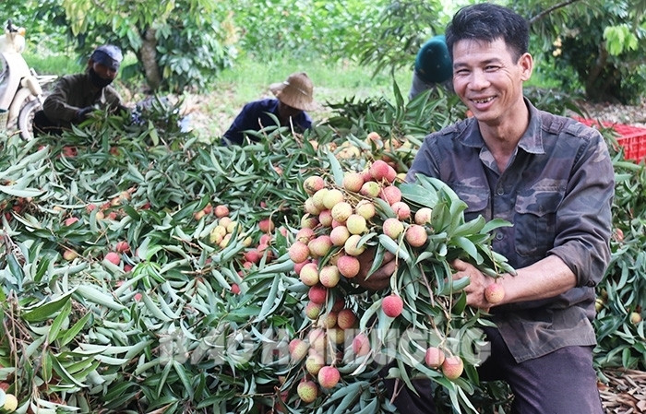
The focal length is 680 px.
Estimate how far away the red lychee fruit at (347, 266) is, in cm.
123.8
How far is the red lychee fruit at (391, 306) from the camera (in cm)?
120.8
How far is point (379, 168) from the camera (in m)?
1.357
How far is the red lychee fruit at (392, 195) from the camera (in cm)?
132.0
